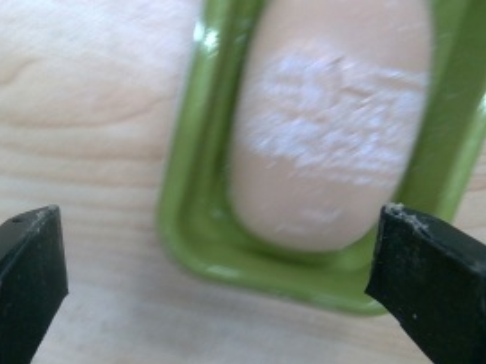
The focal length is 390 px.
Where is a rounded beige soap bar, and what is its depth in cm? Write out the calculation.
Position in the image: (330, 108)
Endpoints: (239, 103), (415, 135)
Size in the image = √((415 - 239)² + (135 - 103)²) = 179 px
Physical size ≈ 5.5 cm
Distance from the camera = focal length × physical size / size in the image = 390 × 5.5 / 179 = 12.0 cm
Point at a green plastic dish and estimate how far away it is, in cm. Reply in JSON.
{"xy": [481, 27], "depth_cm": 12.5}
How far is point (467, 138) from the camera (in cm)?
12.1
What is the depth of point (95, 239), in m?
0.164
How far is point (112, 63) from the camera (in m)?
0.149
